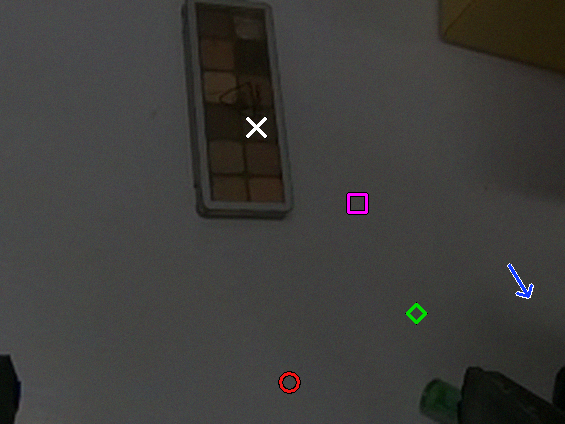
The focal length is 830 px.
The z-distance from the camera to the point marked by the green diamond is 46.4 centimetres.
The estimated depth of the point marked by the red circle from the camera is 42.5 centimetres.
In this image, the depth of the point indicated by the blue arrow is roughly 49.3 centimetres.
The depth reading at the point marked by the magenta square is 47.6 centimetres.
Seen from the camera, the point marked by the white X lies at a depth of 46.5 centimetres.
